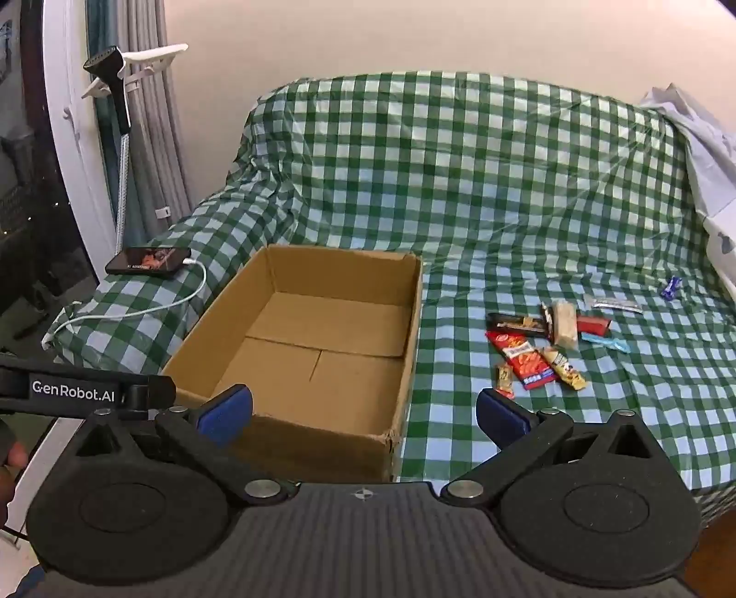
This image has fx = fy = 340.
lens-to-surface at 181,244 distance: 55 cm
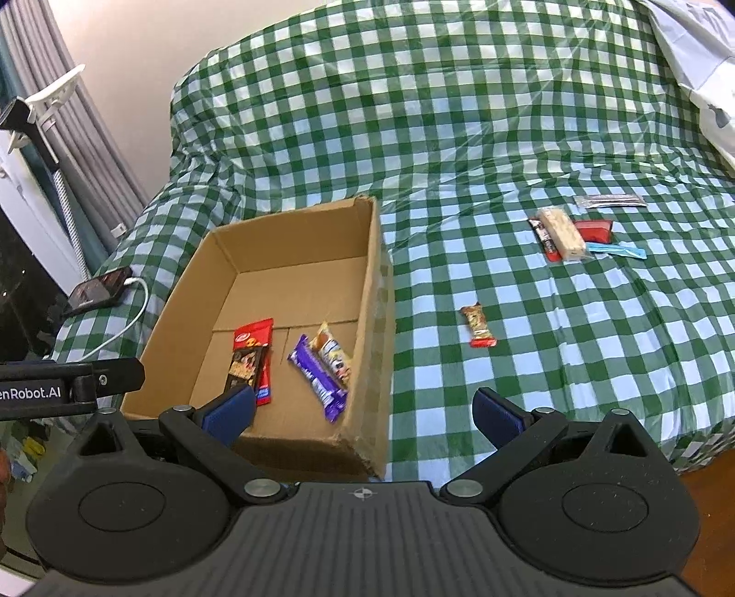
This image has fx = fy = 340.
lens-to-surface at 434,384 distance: 39 cm
